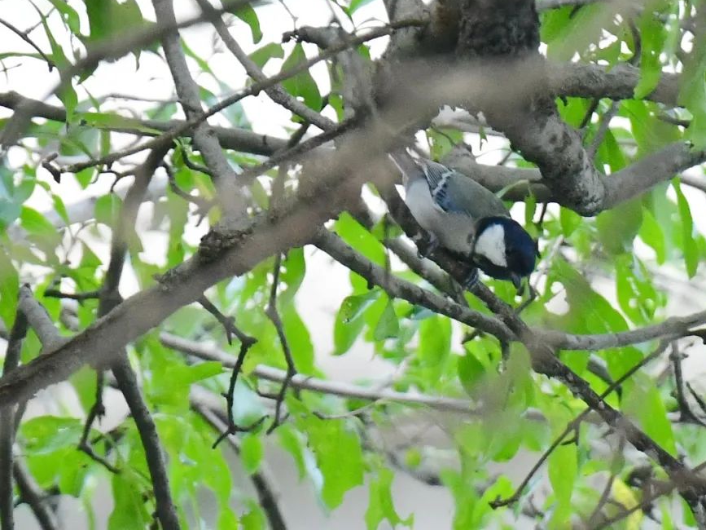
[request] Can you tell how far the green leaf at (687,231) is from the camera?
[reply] Roughly 1072 mm.
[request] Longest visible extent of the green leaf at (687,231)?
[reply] Roughly 74 mm.
